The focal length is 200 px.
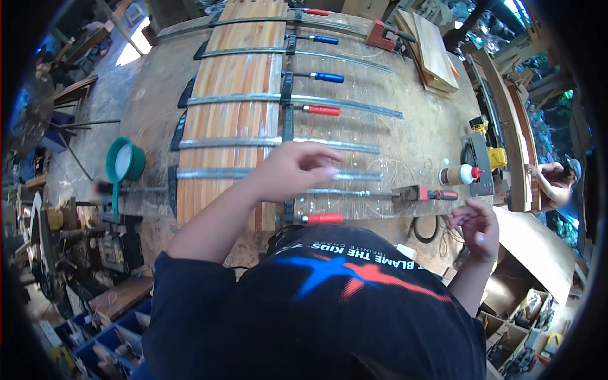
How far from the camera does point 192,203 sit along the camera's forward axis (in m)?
0.467

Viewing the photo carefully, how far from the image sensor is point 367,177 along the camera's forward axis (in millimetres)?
502

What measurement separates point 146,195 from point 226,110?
16.45 inches

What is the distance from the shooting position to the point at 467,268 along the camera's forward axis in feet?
0.909

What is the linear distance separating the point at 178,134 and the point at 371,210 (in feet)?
2.068

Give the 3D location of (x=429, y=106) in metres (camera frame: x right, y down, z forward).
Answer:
(0.567, -0.391, 0.643)

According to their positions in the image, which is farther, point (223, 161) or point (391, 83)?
point (391, 83)

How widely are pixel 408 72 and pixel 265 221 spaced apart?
86.2 centimetres

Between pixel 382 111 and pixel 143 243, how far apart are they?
2.027 metres

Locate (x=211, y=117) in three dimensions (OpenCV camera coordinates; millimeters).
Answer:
(-249, -224, 481)

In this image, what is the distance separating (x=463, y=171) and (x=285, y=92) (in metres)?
0.638

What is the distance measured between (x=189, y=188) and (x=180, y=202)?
0.049 m

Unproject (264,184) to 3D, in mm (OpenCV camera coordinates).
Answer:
(-49, -17, 275)

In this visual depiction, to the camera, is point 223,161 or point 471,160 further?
point 471,160

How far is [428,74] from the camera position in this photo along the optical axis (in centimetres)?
58.5

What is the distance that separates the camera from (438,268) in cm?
154.9

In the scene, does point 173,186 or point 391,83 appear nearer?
point 173,186

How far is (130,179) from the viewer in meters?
0.527

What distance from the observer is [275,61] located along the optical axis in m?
0.501

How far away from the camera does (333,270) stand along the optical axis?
0.764 feet

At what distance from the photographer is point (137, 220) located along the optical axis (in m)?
1.287
